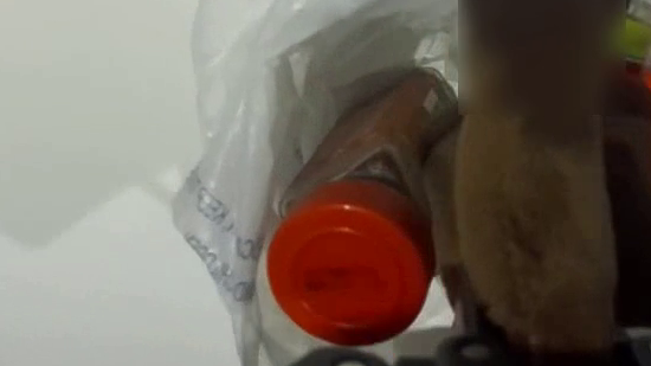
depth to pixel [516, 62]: 14.2 cm
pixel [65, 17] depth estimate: 34.3 cm
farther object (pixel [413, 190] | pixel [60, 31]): pixel [60, 31]
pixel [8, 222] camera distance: 39.3 cm
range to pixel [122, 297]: 39.5 cm
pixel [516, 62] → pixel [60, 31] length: 24.7 cm
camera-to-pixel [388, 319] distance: 22.8 cm
